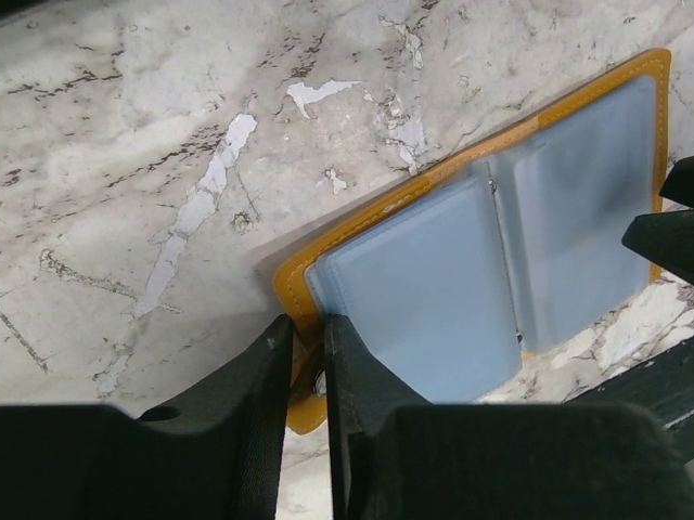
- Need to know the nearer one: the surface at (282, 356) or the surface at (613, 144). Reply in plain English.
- For the surface at (282, 356) versus the surface at (613, 144), closer to the camera is the surface at (282, 356).
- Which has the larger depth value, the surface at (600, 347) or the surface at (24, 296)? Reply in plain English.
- Looking at the surface at (600, 347) and the surface at (24, 296), the one further back is the surface at (600, 347).
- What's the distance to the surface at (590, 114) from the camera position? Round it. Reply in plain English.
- Relative to the camera, the surface at (590, 114) sits at a depth of 16 cm.
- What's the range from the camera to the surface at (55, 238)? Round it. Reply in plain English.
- Measured from the camera, the surface at (55, 238) is 11 cm away.
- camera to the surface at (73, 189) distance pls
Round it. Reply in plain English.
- Measured from the camera, the surface at (73, 189) is 11 cm away.
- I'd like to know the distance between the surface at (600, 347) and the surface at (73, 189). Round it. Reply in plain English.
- The Euclidean distance from the surface at (600, 347) to the surface at (73, 189) measures 23 cm.
